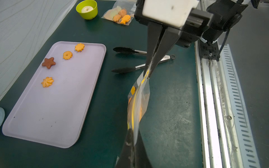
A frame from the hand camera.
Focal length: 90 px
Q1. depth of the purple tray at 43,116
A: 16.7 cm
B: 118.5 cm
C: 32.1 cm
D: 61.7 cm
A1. C

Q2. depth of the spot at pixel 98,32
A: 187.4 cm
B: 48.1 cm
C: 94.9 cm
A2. B

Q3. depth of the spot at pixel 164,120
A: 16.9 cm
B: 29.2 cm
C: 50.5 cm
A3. B

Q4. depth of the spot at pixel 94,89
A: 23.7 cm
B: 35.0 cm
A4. B

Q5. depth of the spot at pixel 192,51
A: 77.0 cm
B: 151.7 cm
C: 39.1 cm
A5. C

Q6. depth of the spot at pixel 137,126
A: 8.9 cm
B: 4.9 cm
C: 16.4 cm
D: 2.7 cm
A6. A

